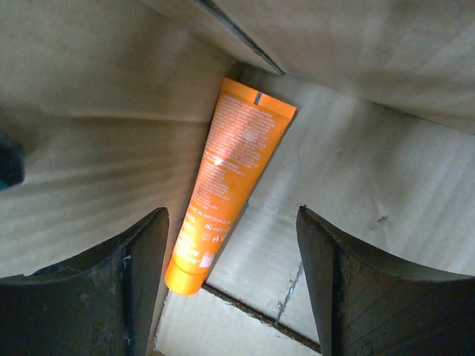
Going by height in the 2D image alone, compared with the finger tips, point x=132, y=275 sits lower.
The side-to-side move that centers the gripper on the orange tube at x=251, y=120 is 0.013 m right.
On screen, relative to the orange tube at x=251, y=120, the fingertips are lower.
